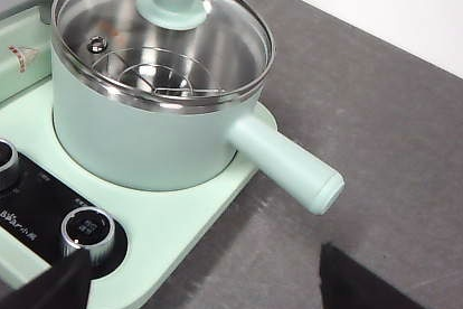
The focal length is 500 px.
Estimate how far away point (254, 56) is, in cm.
37.9
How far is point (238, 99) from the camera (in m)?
0.331
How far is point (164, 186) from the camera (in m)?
0.367
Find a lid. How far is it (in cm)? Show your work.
Position in the image: (159, 15)
Opposite edges: (53, 38), (272, 38)
Size in pixels = 272 − 53 = 219 px
Real size ≈ 15.7 cm
Depth = focal length × real size / size in pixels = 500 × 15.7 / 219 = 35.8 cm
